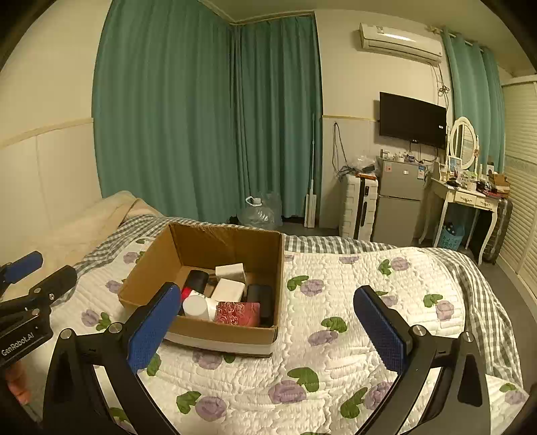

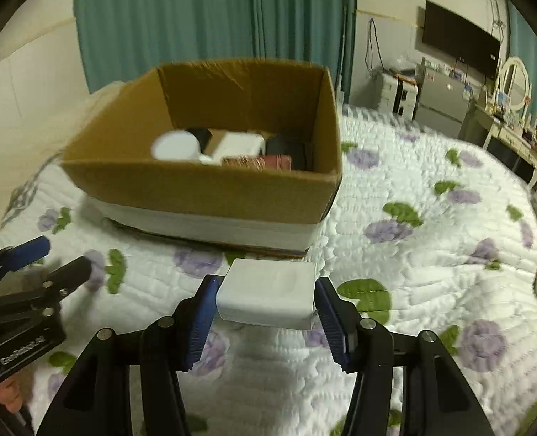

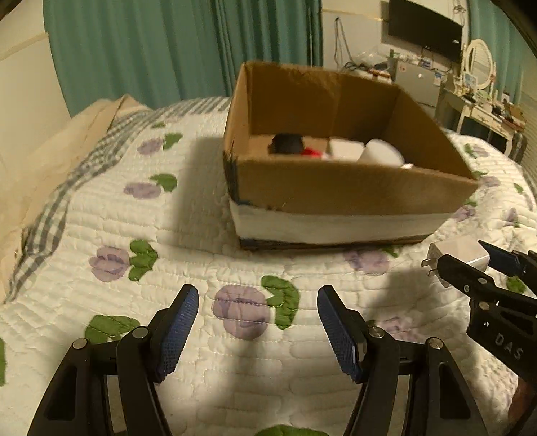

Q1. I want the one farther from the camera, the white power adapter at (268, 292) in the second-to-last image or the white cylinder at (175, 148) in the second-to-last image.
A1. white cylinder

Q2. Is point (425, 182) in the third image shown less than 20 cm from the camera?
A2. yes

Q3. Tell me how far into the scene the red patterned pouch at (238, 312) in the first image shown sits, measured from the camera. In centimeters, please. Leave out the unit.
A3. 28.4

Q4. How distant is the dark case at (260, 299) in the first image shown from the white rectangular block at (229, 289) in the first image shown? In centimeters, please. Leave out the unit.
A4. 6.1

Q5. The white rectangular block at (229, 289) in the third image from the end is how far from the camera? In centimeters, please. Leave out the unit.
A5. 34.1

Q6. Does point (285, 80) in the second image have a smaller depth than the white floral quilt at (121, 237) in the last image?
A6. no

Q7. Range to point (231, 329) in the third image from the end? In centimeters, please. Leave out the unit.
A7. 20.9

